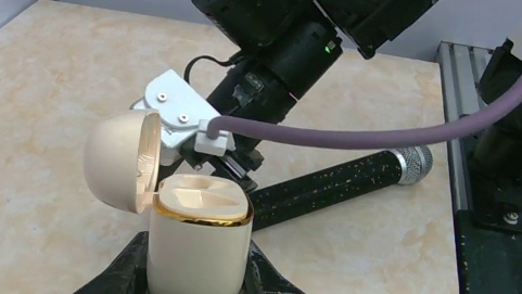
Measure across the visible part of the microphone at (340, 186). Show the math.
Actual size ~ 3.6 cm
Edge pixels: (334, 166), (344, 200)
Size in pixels = sqrt((344 - 334)**2 + (200 - 166)**2) = 35 px
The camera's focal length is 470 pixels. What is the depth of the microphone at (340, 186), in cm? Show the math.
Distance = focal length * actual size / size in pixels = 470 * 3.6 / 35 = 48.3 cm
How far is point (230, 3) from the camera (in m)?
0.31
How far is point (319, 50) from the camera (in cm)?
34.5
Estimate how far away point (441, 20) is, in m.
0.75
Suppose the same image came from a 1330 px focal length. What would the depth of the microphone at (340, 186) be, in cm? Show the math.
Distance = focal length * actual size / size in pixels = 1330 * 3.6 / 35 = 136.8 cm
